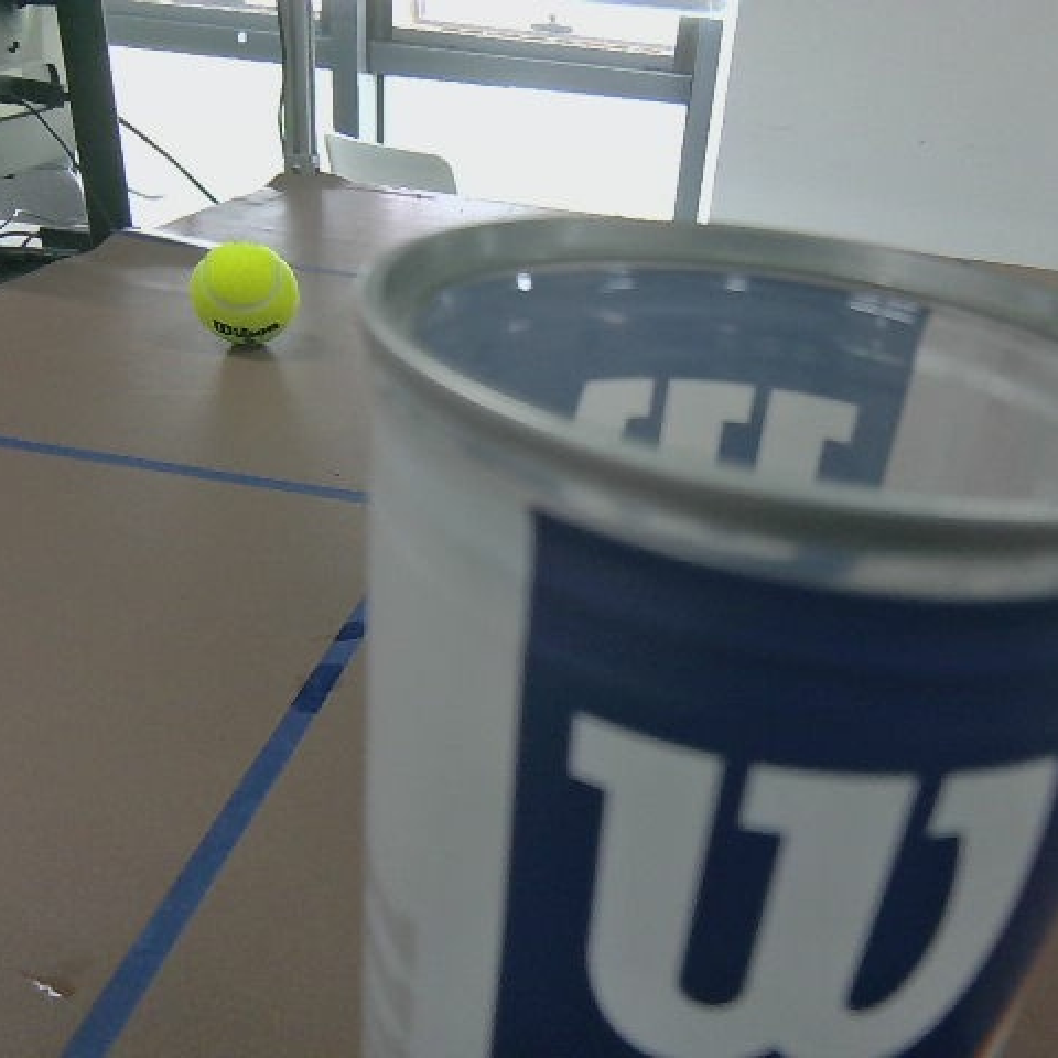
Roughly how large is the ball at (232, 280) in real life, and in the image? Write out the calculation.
Physical size ≈ 6.5 cm
Edges: (206, 254), (280, 329)
Size in the image = √((280 − 206)² + (329 − 254)²) = 105 px
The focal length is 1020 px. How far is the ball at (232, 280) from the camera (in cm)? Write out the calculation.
Depth = focal length × physical size / size in the image = 1020 × 6.5 / 105 = 63.1 cm
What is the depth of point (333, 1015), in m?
0.261
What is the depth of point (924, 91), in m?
2.137
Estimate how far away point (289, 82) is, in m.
1.150
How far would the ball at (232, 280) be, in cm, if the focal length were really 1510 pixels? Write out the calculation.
Depth = focal length × physical size / size in the image = 1510 × 6.5 / 105 = 93.5 cm
